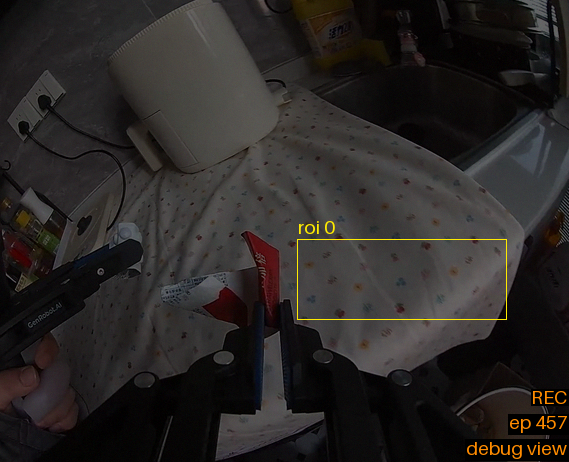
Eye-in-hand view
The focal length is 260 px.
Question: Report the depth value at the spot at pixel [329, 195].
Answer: The spot at pixel [329, 195] sits about 27.0 centimetres away.

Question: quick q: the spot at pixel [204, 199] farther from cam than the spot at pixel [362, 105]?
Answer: No

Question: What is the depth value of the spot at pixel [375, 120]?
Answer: Close to 51.6 centimetres.

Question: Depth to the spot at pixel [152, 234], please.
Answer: About 35.8 centimetres.

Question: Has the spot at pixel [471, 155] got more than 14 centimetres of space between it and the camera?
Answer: Yes

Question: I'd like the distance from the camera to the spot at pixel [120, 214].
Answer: Roughly 45.6 centimetres from the viewpoint.

